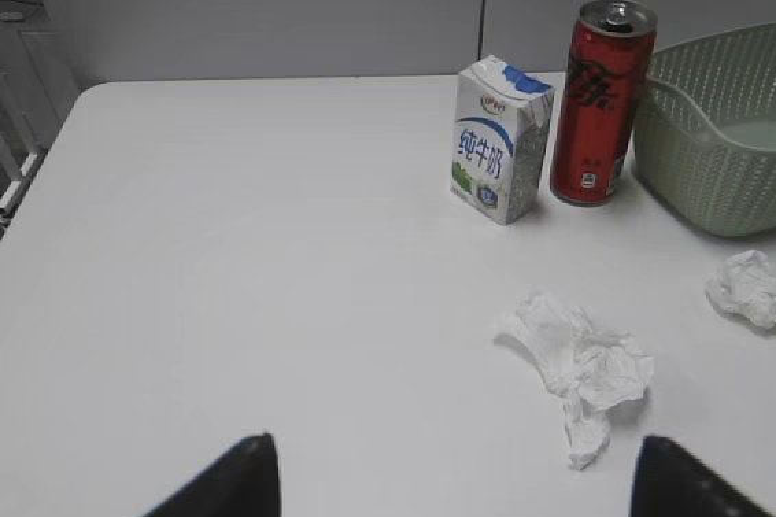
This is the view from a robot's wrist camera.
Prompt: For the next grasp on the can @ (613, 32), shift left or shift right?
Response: right

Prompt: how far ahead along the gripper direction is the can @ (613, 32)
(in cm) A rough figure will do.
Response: about 39 cm

